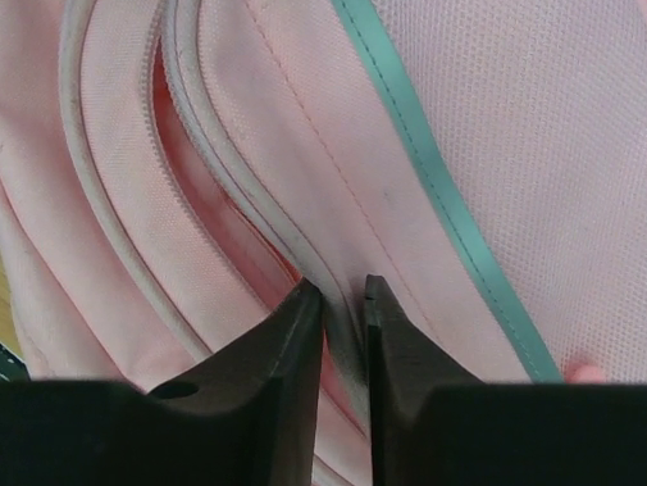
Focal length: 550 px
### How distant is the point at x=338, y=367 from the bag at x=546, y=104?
approx. 9.6 cm

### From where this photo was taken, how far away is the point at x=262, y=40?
approx. 12.6 cm

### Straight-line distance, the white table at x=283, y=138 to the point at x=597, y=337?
white table not visible

